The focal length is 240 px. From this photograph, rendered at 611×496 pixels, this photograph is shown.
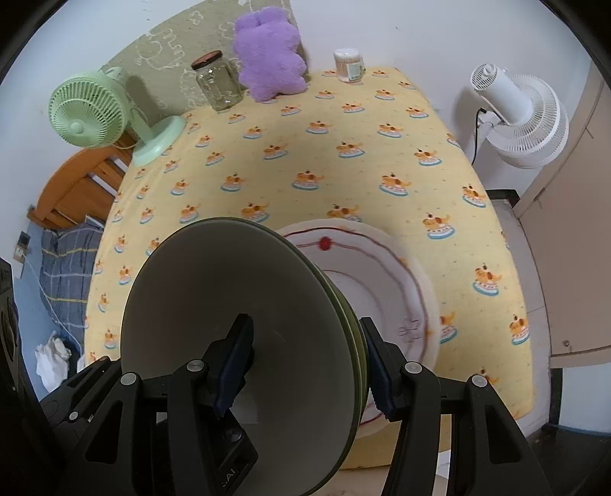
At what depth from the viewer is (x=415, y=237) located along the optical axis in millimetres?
244

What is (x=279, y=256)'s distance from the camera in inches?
3.15

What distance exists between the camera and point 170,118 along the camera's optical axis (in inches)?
17.93

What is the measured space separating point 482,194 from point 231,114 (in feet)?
1.600

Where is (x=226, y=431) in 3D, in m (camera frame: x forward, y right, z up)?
(0.064, -0.028, -0.060)

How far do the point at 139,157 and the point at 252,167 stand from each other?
13.88 inches

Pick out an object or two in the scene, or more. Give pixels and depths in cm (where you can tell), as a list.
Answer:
- white floor fan [523,115]
- purple plush toy [271,57]
- glass jar [218,84]
- cotton-swab tub [349,65]: 34.6 cm
- yellow tablecloth [344,183]: 28.8 cm
- green fan [88,111]

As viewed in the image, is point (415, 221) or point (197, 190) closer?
point (415, 221)

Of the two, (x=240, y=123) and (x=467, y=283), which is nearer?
(x=467, y=283)

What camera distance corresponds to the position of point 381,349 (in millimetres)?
87

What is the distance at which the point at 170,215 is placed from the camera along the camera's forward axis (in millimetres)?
340

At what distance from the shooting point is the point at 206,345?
0.403ft

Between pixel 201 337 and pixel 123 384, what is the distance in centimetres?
6.4

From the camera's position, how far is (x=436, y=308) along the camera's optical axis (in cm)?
17.6

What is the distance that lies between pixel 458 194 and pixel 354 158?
152 millimetres

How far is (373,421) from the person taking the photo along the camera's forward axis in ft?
0.500

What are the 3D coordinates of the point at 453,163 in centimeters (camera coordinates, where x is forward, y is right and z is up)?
(26.9, 21.7, 14.3)
